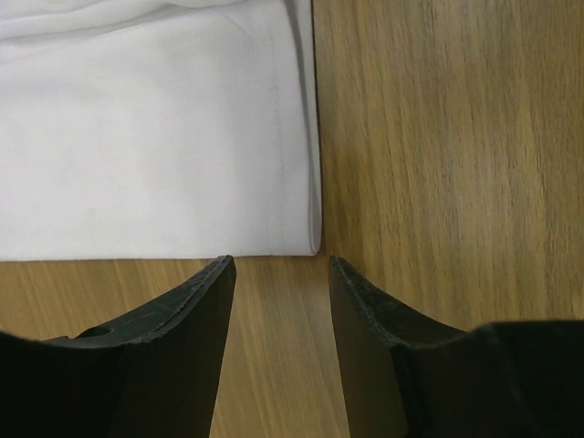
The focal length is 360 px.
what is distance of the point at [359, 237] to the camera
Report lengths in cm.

It's about 16.0 centimeters away.

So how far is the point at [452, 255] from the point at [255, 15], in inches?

About 5.2 inches, straight-line.

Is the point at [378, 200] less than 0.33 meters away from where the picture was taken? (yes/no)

Yes.

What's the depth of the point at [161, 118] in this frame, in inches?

I'd estimate 6.5 inches.

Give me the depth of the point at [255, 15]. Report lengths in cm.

14.7 centimeters from the camera.

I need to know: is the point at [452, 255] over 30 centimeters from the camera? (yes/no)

No.

